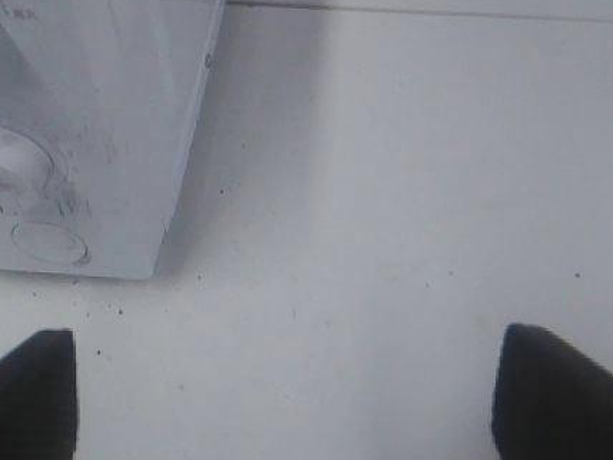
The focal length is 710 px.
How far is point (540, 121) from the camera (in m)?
0.462
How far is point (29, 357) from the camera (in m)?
0.103
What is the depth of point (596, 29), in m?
0.518
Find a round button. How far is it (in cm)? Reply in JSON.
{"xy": [49, 242], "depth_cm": 34.9}
